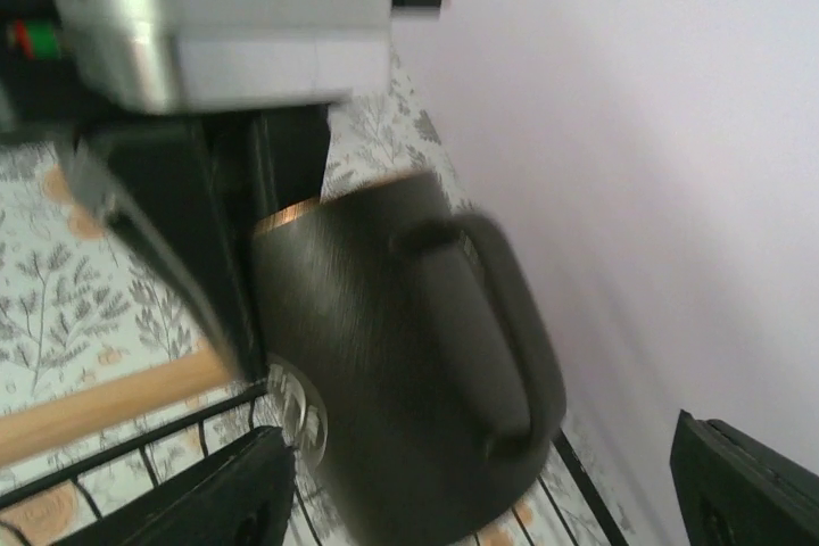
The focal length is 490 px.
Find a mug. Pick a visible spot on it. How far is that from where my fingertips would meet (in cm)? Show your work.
Where the fingertips would meet: pixel (493, 451), depth ≈ 9.5 cm
Mug: pixel (402, 327), depth ≈ 14.0 cm
Forward = object depth − fingertip depth = 14.0 − 9.5 = 4.5 cm
Right of the fingertips ≈ -2.5 cm
Down from the fingertips ≈ -2.0 cm
Total distance = √(forward² + right² + down²) = √(4.5² + (-2.5)² + (-2.0)²) = 5.5 cm
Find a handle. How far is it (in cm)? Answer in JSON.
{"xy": [436, 233], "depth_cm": 14.6}
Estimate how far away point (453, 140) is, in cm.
62.3
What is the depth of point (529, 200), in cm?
53.3
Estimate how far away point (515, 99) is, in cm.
51.9
